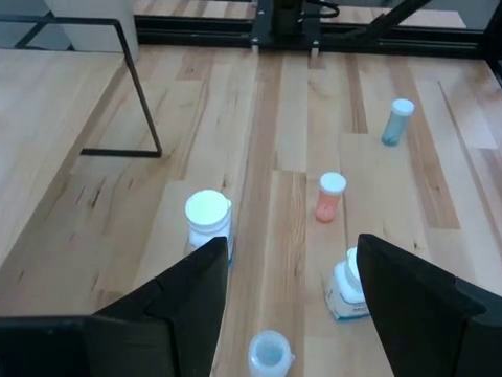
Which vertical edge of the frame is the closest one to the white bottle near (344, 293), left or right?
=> right
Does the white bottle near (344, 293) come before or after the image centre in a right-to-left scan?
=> before
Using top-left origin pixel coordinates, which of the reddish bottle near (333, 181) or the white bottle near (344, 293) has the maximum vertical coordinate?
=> the white bottle
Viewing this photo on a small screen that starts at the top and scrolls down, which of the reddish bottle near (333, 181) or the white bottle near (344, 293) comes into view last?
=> the white bottle
